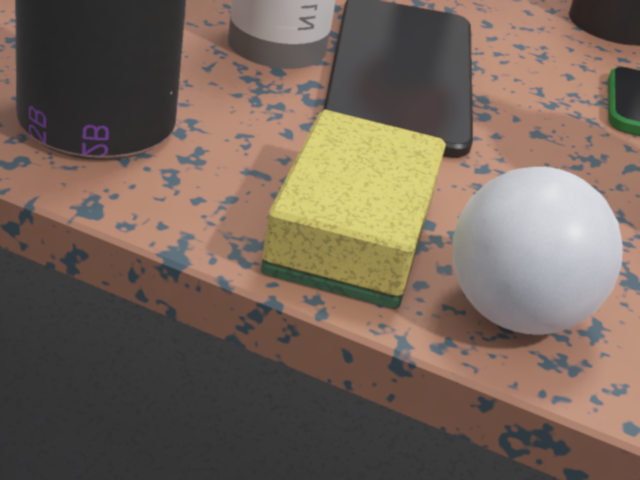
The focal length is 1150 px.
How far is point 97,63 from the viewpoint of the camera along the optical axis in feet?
1.59

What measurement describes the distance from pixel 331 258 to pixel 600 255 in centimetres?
10.4

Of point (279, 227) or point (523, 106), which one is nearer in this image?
point (279, 227)

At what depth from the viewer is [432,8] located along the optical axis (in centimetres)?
70.8

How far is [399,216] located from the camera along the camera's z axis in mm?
459

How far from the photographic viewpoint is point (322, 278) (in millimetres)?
462

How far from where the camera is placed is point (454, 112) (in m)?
0.59

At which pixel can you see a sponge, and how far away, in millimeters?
(353, 209), 459 millimeters

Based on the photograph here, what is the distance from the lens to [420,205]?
46.8 cm

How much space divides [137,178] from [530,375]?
0.19m

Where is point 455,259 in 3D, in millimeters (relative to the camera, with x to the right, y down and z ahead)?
(53, 8, 447)

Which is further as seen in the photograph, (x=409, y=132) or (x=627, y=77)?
(x=627, y=77)

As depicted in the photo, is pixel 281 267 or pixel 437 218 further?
pixel 437 218

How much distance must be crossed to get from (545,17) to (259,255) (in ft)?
1.08

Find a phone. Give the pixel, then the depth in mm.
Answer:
(405, 71), 615 mm

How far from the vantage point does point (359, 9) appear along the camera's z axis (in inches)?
26.41

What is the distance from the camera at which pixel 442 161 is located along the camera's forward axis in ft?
1.84

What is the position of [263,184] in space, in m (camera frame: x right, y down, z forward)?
(-0.026, -0.025, 0.522)

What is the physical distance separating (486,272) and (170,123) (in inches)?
7.05
